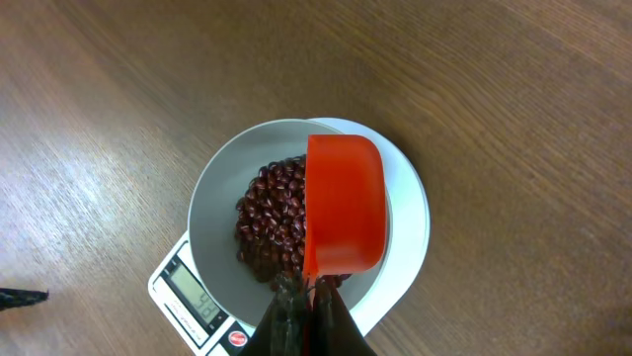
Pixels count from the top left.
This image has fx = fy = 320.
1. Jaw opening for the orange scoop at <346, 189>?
1.0 inches
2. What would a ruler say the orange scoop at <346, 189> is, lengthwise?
1.9 inches
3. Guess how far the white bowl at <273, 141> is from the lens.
8.2 inches
